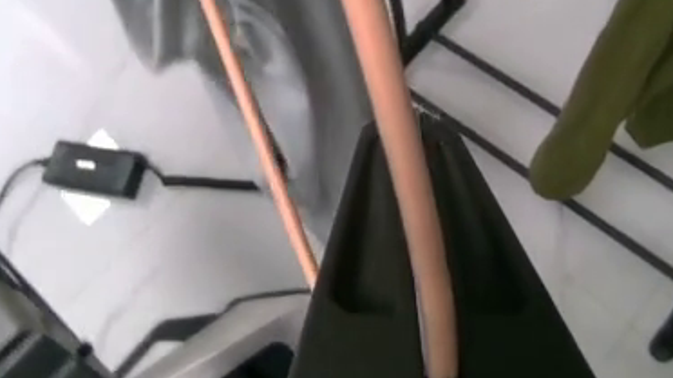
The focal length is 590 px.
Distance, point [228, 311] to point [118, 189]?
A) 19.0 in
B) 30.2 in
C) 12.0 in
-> A
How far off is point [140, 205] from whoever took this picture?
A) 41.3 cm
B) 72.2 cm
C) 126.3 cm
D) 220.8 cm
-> C
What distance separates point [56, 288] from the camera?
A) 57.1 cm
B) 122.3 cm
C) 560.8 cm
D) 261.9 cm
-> B
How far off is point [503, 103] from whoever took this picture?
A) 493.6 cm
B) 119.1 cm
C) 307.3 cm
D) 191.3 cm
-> B
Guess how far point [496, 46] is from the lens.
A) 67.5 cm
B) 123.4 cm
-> B
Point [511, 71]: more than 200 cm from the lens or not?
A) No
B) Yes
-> A
